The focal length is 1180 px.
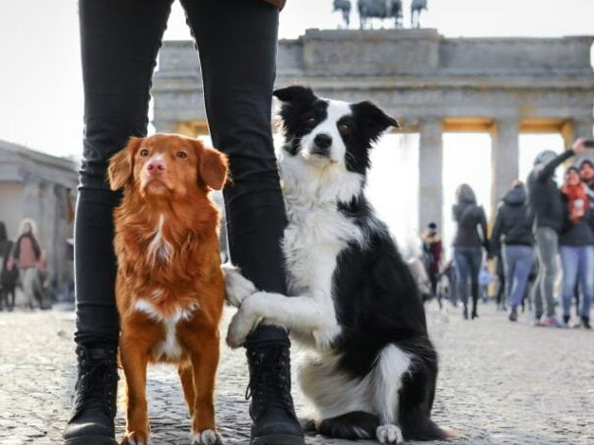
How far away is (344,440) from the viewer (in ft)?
11.9

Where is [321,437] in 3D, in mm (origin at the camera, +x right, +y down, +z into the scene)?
(77, 670, 3677)

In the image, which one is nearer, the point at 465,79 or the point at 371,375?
the point at 371,375

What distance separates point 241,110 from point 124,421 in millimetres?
1084

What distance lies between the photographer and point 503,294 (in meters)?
22.9

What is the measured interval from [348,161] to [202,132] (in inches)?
1847

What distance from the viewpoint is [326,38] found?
1838 inches

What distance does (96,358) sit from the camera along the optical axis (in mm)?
3324

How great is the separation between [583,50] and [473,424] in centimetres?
4377

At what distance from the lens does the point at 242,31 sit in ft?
11.5

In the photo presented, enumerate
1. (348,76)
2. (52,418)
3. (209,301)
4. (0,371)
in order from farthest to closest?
(348,76)
(0,371)
(52,418)
(209,301)

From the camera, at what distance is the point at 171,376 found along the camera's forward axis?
5.46 metres

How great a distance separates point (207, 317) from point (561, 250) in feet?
33.1

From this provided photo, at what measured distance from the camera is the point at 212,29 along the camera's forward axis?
11.5 feet

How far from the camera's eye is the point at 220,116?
3.52 m

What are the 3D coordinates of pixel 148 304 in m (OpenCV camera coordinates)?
(-0.39, 0.22, 3.09)

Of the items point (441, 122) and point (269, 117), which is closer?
point (269, 117)

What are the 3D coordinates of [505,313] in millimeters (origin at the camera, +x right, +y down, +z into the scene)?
(3516, 1534, 19940)

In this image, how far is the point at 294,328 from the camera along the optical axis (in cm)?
350

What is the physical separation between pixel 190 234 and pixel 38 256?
59.7ft

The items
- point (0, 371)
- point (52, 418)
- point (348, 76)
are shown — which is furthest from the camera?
point (348, 76)

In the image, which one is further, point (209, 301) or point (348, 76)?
point (348, 76)

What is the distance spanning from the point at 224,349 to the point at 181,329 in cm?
590
